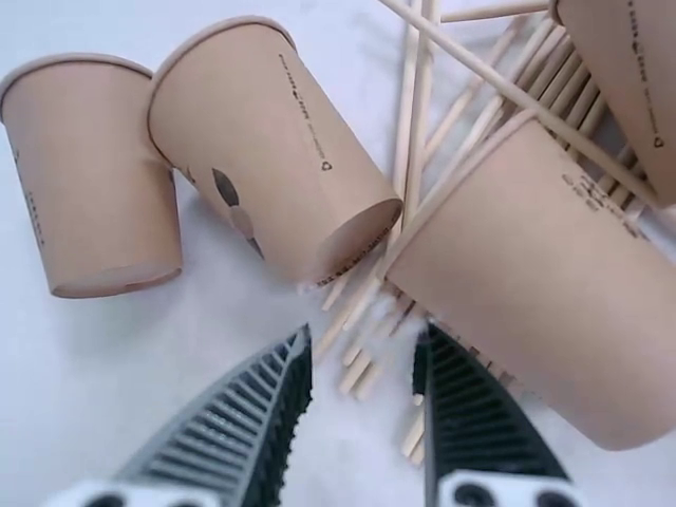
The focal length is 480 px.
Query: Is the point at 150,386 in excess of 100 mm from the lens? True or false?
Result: true
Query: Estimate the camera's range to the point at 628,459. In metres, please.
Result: 0.166 m
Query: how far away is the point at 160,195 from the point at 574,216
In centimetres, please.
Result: 15.6 cm
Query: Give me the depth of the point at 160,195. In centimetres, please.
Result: 20.0 cm
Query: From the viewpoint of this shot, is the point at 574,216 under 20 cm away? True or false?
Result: true
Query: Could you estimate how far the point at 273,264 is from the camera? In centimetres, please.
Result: 17.1 cm
